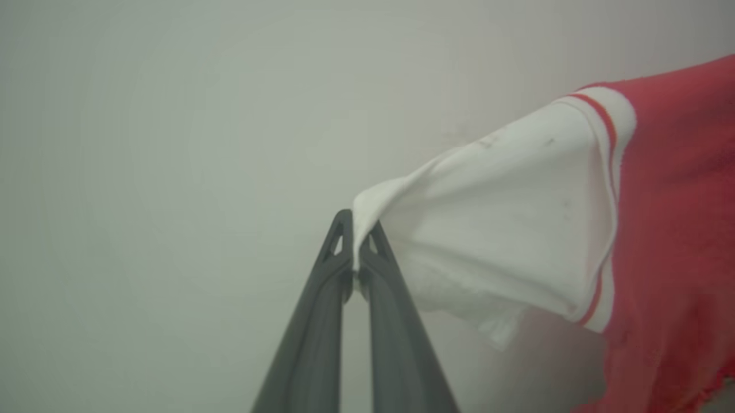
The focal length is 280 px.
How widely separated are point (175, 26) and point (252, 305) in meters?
0.283

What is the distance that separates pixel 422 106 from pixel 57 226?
411 mm

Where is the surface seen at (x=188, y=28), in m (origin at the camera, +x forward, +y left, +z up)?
(0.235, 0.153, 0.147)

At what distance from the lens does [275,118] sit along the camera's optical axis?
0.256 meters

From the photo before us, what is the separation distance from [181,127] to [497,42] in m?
0.292

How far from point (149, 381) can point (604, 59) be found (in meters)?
0.623

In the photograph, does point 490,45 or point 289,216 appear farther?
point 289,216

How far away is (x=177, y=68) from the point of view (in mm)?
245

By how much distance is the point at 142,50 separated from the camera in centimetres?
24.1

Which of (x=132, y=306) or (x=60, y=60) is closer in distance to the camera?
(x=60, y=60)

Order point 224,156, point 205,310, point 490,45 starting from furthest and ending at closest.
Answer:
point 205,310 > point 224,156 > point 490,45

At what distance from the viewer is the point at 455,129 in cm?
25.3

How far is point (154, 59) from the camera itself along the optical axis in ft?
0.797

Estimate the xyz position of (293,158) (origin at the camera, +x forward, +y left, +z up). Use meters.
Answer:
(0.265, 0.068, 0.039)

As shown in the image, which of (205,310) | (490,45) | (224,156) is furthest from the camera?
(205,310)

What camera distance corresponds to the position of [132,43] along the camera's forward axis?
0.787 ft

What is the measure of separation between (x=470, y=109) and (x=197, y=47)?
0.244 meters

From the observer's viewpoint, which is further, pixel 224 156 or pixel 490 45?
pixel 224 156

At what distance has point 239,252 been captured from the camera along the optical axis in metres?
0.296

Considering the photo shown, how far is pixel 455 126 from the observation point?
0.252 meters

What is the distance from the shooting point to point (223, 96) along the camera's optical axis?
252 mm

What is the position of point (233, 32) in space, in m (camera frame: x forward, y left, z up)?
(0.236, 0.112, 0.142)

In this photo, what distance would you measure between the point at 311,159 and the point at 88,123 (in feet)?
0.726
